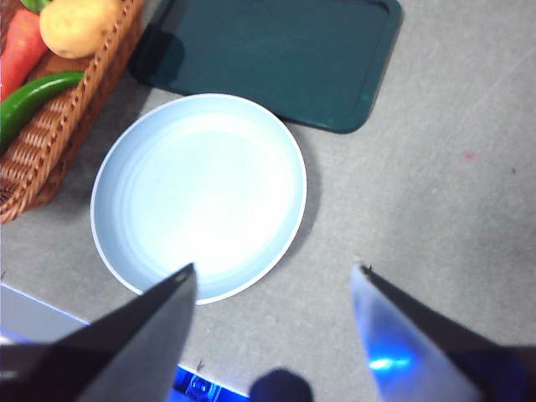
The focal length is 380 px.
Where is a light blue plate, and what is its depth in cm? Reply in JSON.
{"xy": [199, 195], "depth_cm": 35.8}
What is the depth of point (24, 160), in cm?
39.0
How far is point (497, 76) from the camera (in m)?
0.352
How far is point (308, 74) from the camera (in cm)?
37.8
